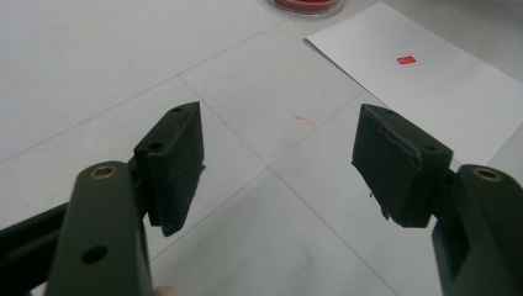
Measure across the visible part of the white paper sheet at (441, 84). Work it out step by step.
Real span ~ 14.9 cm
Edge pixels: (354, 16), (509, 137)
Apparent span = sqrt((509 - 354)**2 + (137 - 16)**2) = 197 px
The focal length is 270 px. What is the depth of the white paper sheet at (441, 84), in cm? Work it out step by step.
Depth = focal length * real span / apparent span = 270 * 14.9 / 197 = 20.4 cm
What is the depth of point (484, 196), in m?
0.06
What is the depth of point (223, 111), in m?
0.17
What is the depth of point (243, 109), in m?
0.17
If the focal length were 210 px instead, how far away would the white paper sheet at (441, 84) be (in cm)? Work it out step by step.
Depth = focal length * real span / apparent span = 210 * 14.9 / 197 = 15.9 cm
